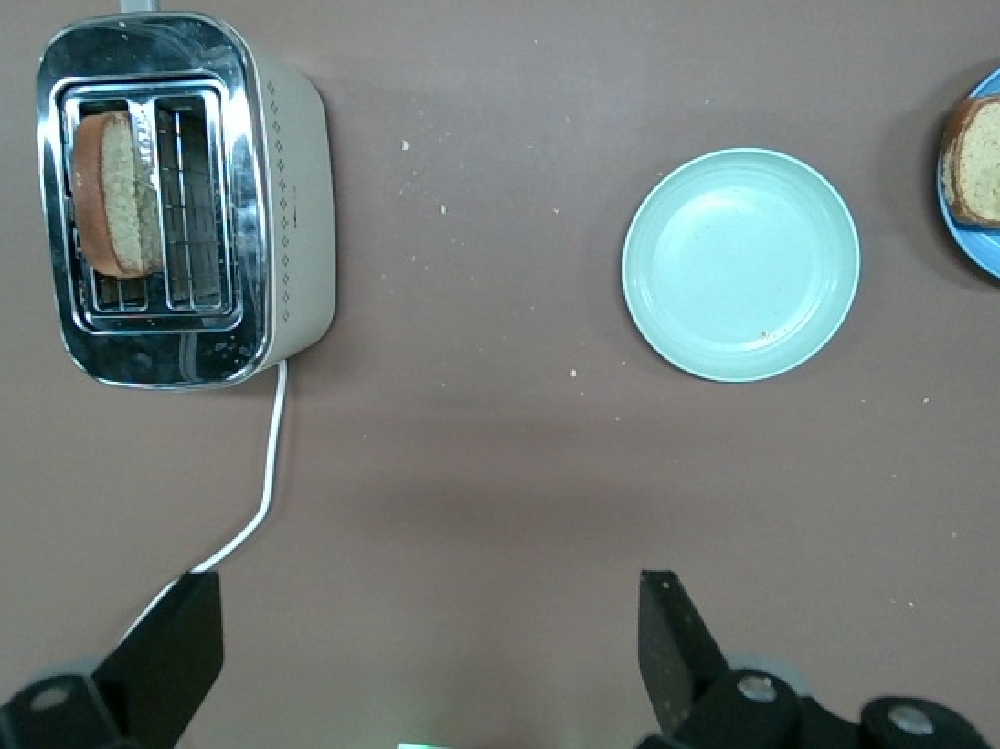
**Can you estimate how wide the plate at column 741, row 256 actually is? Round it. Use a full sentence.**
The true width of the plate at column 741, row 256 is 0.20 metres.

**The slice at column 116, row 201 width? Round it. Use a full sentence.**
The width across the slice at column 116, row 201 works out to 0.05 metres.

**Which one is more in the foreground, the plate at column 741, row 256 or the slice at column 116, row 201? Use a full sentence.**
Comparing the plate at column 741, row 256 and the slice at column 116, row 201, the smaller distance from the camera belongs to the slice.

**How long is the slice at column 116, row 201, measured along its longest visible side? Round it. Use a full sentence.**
Lengthwise, the slice at column 116, row 201 comes in at around 0.10 metres.

